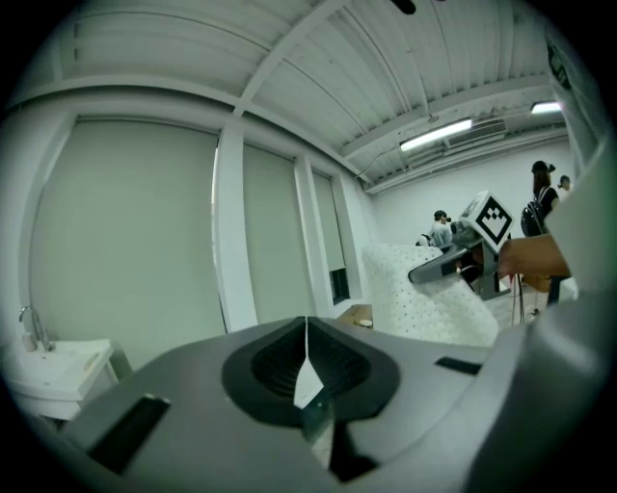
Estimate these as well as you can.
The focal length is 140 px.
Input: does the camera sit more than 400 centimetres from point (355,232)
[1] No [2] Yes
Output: [1] No
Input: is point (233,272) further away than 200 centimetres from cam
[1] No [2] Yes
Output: [1] No
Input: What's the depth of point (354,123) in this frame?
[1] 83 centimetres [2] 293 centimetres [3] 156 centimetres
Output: [3] 156 centimetres
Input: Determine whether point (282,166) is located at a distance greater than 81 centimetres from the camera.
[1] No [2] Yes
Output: [2] Yes
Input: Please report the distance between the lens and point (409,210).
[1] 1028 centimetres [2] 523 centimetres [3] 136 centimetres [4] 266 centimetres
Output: [4] 266 centimetres
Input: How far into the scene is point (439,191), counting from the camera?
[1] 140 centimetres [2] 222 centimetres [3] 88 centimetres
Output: [2] 222 centimetres
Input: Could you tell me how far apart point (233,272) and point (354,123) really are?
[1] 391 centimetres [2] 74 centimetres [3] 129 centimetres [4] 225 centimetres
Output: [4] 225 centimetres
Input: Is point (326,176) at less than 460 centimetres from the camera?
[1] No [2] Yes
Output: [2] Yes
